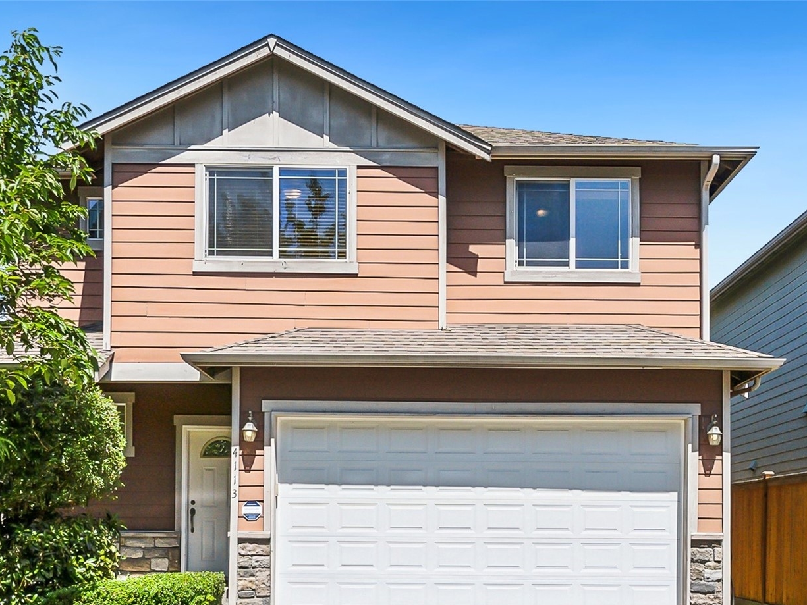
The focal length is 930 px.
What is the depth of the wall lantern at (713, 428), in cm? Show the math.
Edges: (712, 414), (717, 445)
Actual size ≈ 33.8 cm
Size in the image = √((717 - 712)² + (445 - 414)²) = 31 px
Distance = focal length · actual size / size in the image = 930 · 33.8 / 31 = 1014.0 cm
